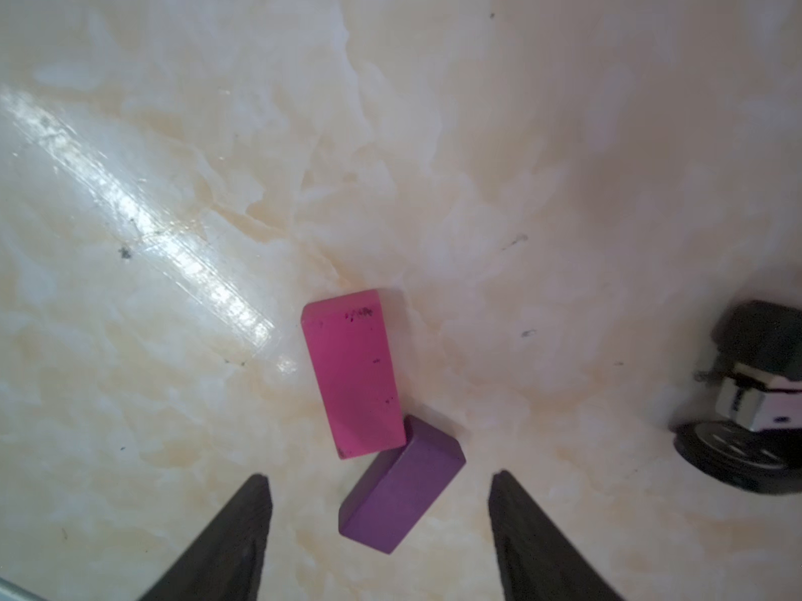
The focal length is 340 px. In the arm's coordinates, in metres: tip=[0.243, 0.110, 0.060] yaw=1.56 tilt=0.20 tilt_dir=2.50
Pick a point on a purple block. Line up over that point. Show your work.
Purple block: at (399, 486)
Going straight down, the gripper lands at: (364, 409)
Offset right in the image ≈ 0.015 m
Offset up in the image ≈ -0.039 m
Image right, in the arm's axes = (cos(yaw), sin(yaw)) = (cos(1.56), sin(1.56)) = (0.011, 1.000)
Image up, in the arm's axes = (-sin(yaw), cos(yaw)) = (-1.000, 0.011)
Move = offset right × image right + offset up × image up = 0.015 × (0.011, 1.000) + (-0.039) × (-1.000, 0.011) = (0.039, 0.015) m
Target = tip + move = (0.243, 0.110) + (0.039, 0.015) = (0.282, 0.125) m
Distance to move = √(0.039² + 0.015²) = 0.042 m
Lined up before the move (within 0.02 m)? 0.042 ≥ 0.02, so no
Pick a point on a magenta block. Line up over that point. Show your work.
Magenta block: at (355, 375)
Going straight down, the gripper lands at: (364, 409)
Offset right in the image ≈ -0.004 m
Offset up in the image ≈ 0.014 m
Image right, in the arm's axes = (cos(yaw), sin(yaw)) = (cos(1.56), sin(1.56)) = (0.011, 1.000)
Image up, in the arm's axes = (-sin(yaw), cos(yaw)) = (-1.000, 0.011)
Move = offset right × image right + offset up × image up = -0.004 × (0.011, 1.000) + 0.014 × (-1.000, 0.011) = (-0.014, -0.004) m
Target = tip + move = (0.243, 0.110) + (-0.014, -0.004) = (0.229, 0.106) m
Distance to move = √((-0.014)² + (-0.004)²) = 0.015 m
Lined up before the move (within 0.02 m)? 0.015 < 0.02, so yes
